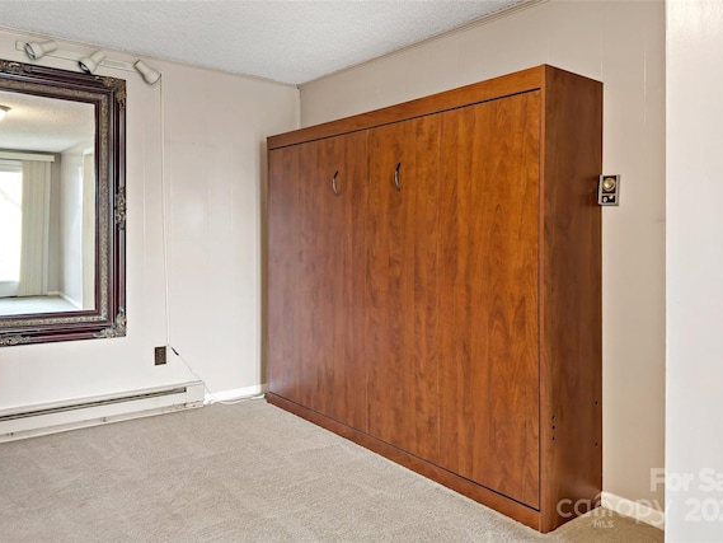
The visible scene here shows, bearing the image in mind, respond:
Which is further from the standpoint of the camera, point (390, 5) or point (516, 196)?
point (390, 5)

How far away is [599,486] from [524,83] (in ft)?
5.46

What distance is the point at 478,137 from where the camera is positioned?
97.1 inches

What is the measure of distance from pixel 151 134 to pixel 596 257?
2.77 m

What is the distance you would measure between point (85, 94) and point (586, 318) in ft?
9.95

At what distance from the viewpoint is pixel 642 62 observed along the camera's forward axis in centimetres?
229

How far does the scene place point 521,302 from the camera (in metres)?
2.30

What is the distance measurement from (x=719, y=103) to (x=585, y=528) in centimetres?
186

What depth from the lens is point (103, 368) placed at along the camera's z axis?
3.63 m

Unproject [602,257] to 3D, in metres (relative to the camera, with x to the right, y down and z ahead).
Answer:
(1.00, -0.06, 2.43)

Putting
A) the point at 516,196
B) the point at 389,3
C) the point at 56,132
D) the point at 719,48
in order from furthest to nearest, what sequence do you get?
the point at 56,132 → the point at 389,3 → the point at 516,196 → the point at 719,48

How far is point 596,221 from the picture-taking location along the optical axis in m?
2.42

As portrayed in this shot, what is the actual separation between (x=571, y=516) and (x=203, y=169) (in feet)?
9.81

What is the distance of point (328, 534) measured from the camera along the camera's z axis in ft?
7.21

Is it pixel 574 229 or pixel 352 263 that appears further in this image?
pixel 352 263

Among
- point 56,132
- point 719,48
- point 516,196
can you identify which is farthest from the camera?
point 56,132

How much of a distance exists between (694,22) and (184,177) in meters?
3.41

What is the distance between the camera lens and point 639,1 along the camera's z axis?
2.29 meters

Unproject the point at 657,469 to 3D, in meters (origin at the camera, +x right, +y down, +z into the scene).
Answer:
(1.15, 0.77, 2.28)

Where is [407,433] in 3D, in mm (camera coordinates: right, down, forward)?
(222, 782, 2869)

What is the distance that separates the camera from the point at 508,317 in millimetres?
2356

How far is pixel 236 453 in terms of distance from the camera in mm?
3062
